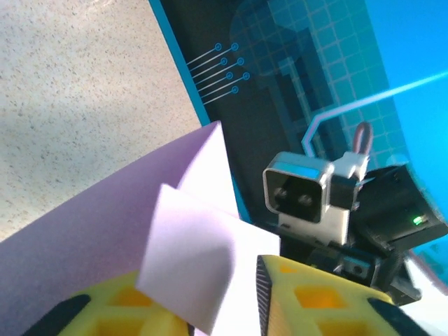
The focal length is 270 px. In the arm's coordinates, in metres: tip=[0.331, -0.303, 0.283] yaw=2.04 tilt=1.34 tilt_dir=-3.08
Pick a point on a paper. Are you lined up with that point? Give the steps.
Paper: pixel (198, 271)
Spot straight below the gripper: (227, 267)
Error right in the image ~ -0.019 m
Error up in the image ~ -0.006 m
Image right, in the arm's axes = (cos(yaw), sin(yaw)) = (cos(2.04), sin(2.04)) = (-0.452, 0.892)
Image up, in the arm's axes = (-sin(yaw), cos(yaw)) = (-0.892, -0.452)
Move = error right * image right + error up * image up = -0.019 * (-0.452, 0.892) + (-0.006) * (-0.892, -0.452) = (0.014, -0.014) m
New position = tip + move = (0.331, -0.303) + (0.014, -0.014) = (0.345, -0.317) m
Length of the move = sqrt(0.014**2 + (-0.014)**2) = 0.01980 m
Lined up (within 0.02 m)? 0.01980 < 0.02, so yes
